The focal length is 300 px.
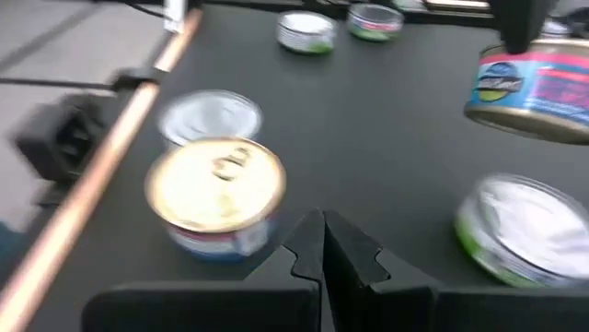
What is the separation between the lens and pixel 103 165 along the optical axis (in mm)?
263

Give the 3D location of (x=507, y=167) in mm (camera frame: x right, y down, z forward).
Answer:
(207, 1, 294)

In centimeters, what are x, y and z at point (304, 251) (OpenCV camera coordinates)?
(0.2, 2.0, 7.2)

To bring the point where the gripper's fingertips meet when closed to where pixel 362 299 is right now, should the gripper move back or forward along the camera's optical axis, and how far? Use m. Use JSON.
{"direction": "back", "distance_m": 0.048}

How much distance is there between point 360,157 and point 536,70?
151 millimetres

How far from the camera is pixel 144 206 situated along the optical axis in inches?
9.25

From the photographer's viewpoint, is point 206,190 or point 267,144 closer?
point 206,190

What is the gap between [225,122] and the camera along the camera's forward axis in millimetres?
265

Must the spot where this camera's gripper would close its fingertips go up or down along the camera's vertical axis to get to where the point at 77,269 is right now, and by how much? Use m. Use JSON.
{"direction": "down", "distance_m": 0.049}

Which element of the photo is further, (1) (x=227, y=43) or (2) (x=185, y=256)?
(1) (x=227, y=43)

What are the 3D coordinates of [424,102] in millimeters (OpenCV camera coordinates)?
(157, -79, 370)

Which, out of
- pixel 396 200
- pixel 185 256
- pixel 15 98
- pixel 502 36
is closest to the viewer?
pixel 502 36

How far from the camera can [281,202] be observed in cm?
24.6

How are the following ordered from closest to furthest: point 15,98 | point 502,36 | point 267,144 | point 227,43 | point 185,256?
point 502,36 < point 185,256 < point 267,144 < point 227,43 < point 15,98

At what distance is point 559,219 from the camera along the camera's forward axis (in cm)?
20.6

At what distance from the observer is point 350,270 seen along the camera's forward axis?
0.067m

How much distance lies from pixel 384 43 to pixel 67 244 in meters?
0.495

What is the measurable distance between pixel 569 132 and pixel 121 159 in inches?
12.96

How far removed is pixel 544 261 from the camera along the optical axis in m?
0.184

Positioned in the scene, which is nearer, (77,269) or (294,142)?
(77,269)

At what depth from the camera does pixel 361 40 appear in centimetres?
50.2

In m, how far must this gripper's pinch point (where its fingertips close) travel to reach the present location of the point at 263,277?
0.052

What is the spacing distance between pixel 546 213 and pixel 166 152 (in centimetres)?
31.1

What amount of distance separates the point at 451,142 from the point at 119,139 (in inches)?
13.33

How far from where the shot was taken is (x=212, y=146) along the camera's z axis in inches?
8.89

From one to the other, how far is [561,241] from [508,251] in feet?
0.120

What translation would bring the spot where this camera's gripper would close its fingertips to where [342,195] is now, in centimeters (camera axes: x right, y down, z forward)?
(2.7, 0.6, 14.5)
